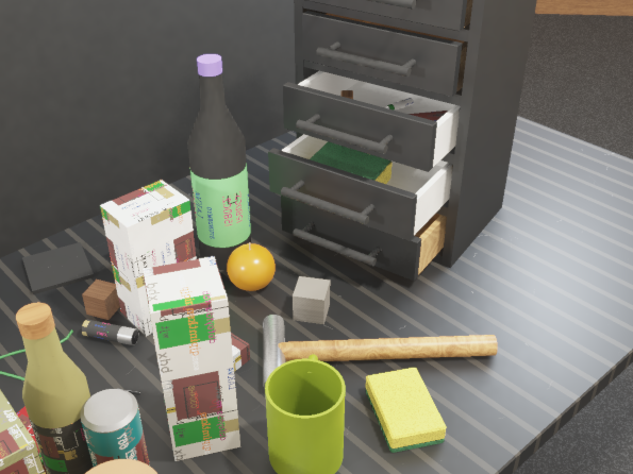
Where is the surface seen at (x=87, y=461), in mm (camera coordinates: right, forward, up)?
(-226, 745, -222)

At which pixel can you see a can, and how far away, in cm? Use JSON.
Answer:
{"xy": [113, 427], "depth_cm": 68.2}

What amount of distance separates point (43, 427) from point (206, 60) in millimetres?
475

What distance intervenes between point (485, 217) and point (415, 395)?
38.6 cm

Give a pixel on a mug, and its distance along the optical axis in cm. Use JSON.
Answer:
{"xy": [305, 437], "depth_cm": 74.9}

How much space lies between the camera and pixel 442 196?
3.377 feet

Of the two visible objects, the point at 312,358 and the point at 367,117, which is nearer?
the point at 312,358

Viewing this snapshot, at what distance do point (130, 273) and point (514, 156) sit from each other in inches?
28.64

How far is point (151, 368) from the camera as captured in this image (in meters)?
0.926

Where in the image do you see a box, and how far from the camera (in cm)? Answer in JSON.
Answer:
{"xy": [146, 242], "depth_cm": 90.1}

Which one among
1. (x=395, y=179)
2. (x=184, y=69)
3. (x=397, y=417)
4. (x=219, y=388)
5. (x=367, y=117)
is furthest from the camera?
(x=184, y=69)

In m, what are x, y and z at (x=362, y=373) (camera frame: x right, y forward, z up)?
(0.054, 0.921, -0.163)

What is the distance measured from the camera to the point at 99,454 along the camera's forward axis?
0.701 metres

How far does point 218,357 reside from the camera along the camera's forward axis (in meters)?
0.745

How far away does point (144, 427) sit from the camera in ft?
2.790

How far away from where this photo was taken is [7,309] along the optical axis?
1.012 meters

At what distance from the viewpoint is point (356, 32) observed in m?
0.966

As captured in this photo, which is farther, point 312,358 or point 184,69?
point 184,69

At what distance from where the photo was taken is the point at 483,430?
852 mm

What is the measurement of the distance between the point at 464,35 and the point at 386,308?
0.357 metres
